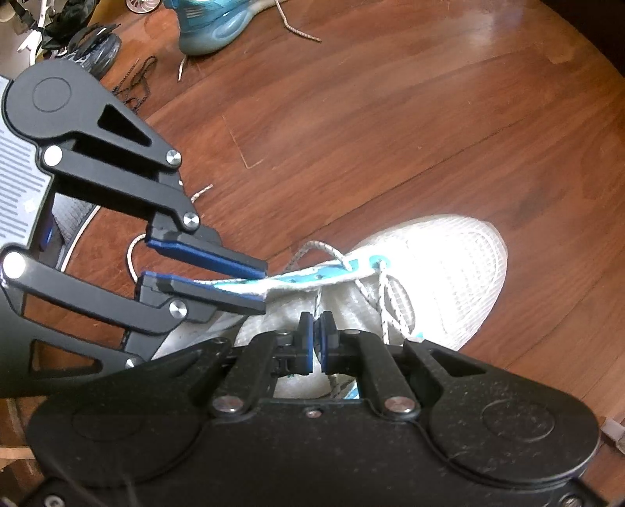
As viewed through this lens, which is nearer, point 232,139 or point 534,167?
point 534,167

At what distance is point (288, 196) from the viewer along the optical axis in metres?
0.259

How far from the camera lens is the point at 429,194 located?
0.771 feet

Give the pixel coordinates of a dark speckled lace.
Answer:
[300, 33]

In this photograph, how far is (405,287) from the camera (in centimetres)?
16.0

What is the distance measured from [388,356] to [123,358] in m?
0.088

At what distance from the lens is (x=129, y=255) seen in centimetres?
28.0

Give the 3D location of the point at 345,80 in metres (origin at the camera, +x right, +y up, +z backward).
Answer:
(0.035, 0.187, -0.278)

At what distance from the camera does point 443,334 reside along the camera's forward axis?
0.532 ft

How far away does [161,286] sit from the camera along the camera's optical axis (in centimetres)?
10.0

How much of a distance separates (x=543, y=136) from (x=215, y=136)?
0.366m

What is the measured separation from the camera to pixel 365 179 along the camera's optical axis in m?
0.249

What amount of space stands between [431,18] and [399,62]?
130 mm

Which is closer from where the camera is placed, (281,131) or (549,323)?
(549,323)

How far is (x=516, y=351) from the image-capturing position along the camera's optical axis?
19.2 cm

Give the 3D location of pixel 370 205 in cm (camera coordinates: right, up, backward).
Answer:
(4.8, 4.0, -24.3)

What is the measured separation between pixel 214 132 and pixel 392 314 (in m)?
0.269

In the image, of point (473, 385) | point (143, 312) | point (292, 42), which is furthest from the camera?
point (292, 42)

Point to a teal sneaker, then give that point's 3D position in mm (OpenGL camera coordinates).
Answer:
(206, 23), at (-147, 314, -287)
